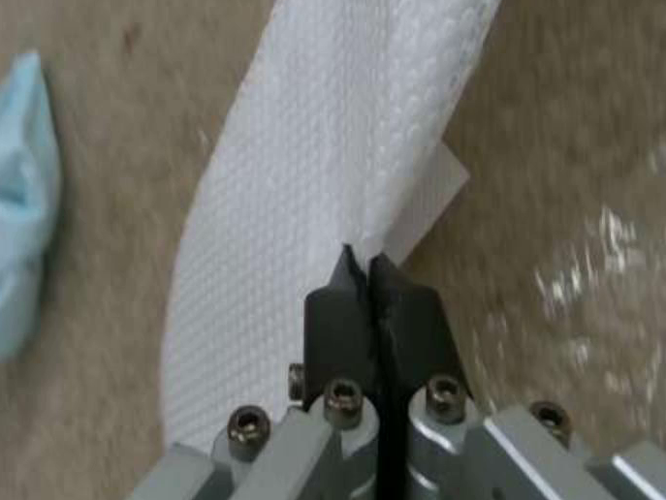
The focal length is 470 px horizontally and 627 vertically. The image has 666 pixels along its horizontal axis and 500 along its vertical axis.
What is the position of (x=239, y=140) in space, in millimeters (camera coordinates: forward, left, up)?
(171, 34, 30)

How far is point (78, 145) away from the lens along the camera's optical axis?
234 mm

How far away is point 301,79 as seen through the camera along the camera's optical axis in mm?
164

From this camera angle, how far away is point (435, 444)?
9.0cm

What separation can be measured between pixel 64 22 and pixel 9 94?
1.74 inches

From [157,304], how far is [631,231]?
16.0cm

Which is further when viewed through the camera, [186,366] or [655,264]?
[186,366]

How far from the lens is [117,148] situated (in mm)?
218

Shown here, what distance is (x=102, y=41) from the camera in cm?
24.0

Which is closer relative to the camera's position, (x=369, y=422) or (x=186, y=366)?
(x=369, y=422)

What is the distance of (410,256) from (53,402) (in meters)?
0.172

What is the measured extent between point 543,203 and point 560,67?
0.027 meters

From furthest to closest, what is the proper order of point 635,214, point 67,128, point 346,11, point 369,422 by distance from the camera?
point 67,128
point 346,11
point 635,214
point 369,422

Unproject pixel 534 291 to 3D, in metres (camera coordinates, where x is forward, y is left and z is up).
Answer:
(0.123, -0.052, -0.008)

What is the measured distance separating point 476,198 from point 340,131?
4.5cm

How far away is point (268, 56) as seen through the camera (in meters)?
0.169

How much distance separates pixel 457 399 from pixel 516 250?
0.047 meters

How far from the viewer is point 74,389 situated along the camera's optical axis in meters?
0.203

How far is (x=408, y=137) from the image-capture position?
0.425 ft

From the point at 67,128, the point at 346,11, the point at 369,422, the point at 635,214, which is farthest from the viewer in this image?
the point at 67,128

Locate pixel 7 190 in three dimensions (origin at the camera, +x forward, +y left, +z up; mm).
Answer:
(206, 145, 20)

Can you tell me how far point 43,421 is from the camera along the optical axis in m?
0.210

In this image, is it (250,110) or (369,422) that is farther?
(250,110)
